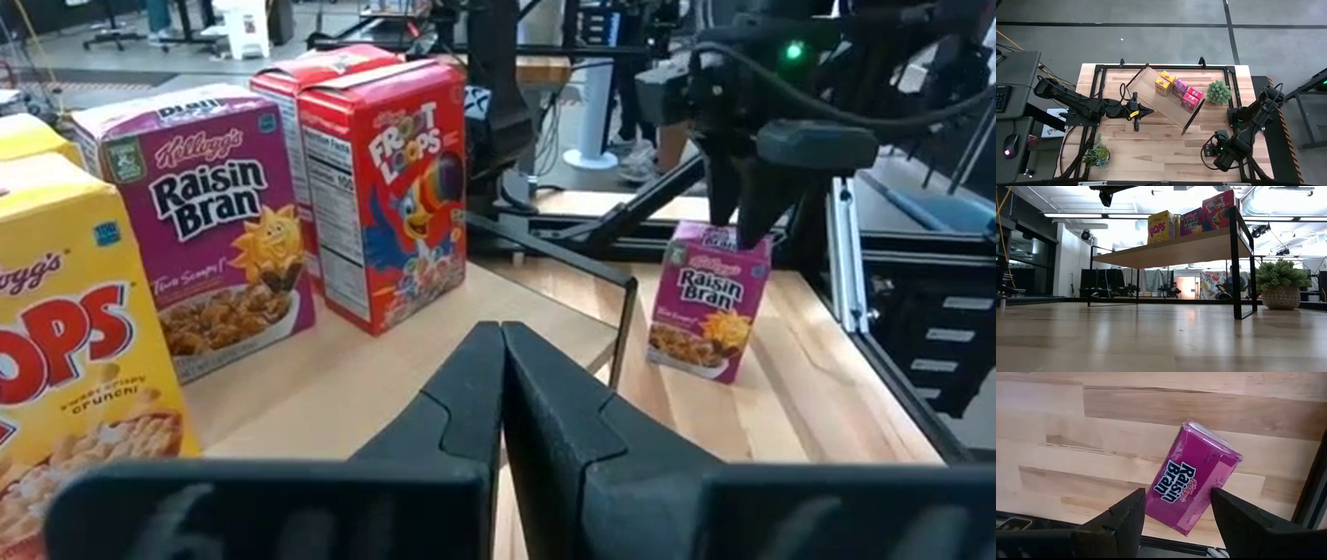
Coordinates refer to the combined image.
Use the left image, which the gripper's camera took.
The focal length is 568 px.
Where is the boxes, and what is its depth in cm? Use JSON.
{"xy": [224, 238], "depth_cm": 24.8}
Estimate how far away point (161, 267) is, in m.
0.235
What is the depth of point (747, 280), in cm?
42.5
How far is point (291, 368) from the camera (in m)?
0.274
